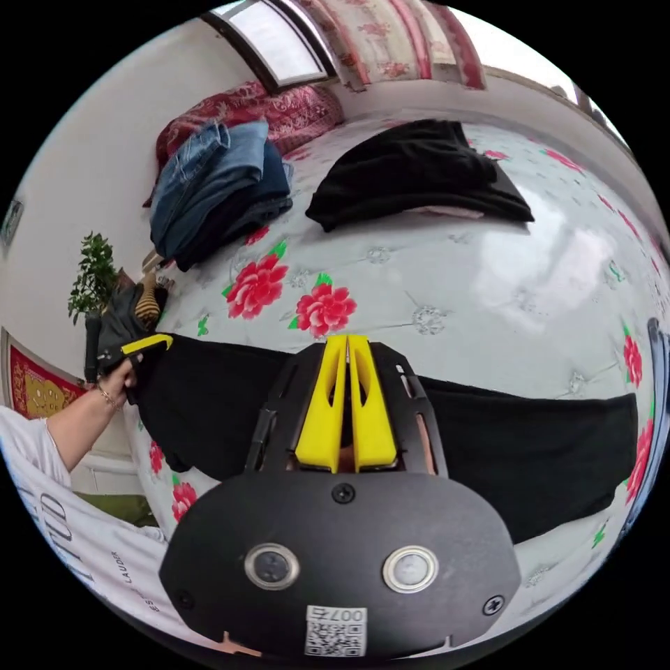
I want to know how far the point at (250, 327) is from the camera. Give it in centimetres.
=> Depth: 25.4 centimetres.
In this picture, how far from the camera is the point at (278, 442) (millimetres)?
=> 62 millimetres from the camera.
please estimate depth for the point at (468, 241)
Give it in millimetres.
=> Looks like 189 millimetres.
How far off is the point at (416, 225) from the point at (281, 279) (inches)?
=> Close to 8.0 inches.
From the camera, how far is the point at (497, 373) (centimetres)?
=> The point at (497, 373) sits about 13.2 centimetres away.
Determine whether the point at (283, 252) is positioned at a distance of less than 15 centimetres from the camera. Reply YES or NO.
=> NO
